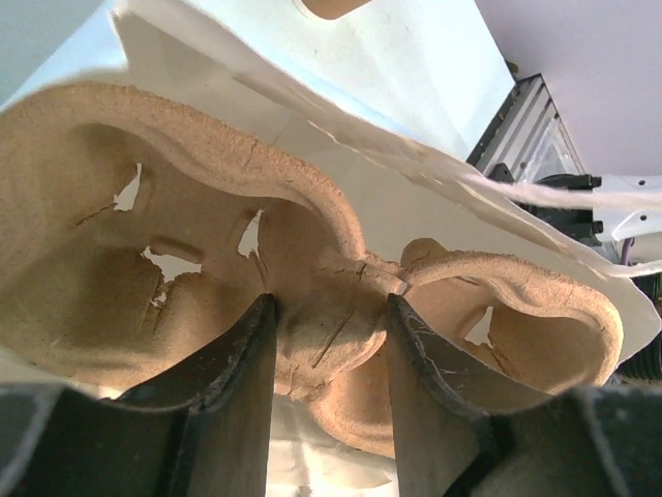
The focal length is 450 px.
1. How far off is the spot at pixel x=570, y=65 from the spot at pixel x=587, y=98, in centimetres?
6.3 centimetres.
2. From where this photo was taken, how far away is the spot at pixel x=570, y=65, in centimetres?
68.2 centimetres.
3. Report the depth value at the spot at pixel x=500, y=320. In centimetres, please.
18.3 centimetres.
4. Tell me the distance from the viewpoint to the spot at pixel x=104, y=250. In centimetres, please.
13.8 centimetres.
